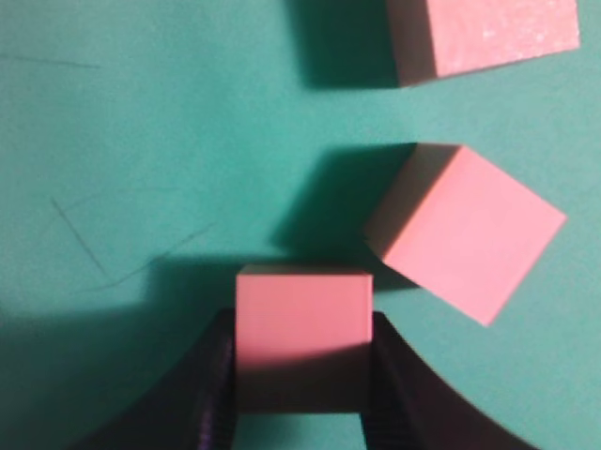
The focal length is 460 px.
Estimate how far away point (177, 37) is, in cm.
11.7
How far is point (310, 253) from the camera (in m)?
0.13
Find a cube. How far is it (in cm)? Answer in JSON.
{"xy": [455, 225], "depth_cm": 9.9}
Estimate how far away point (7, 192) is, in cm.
12.1
